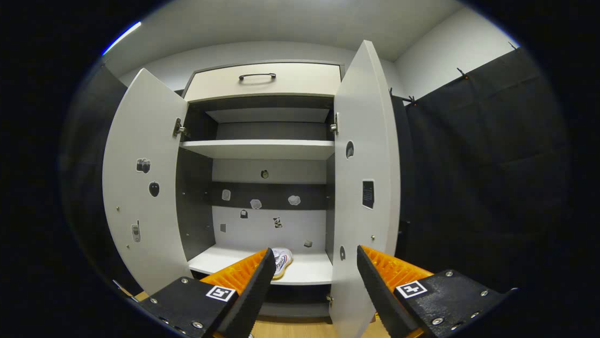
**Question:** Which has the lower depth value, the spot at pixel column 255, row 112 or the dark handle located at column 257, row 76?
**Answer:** the dark handle located at column 257, row 76

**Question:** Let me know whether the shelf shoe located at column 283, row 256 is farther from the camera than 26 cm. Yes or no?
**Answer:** yes

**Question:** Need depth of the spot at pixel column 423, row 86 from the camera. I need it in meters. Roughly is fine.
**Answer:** 1.28 m

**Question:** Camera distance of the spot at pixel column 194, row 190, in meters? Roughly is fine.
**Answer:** 0.56 m

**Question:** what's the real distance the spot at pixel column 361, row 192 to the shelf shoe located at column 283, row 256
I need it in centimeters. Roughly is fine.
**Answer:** 48 cm

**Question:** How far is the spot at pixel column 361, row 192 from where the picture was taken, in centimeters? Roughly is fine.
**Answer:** 27 cm

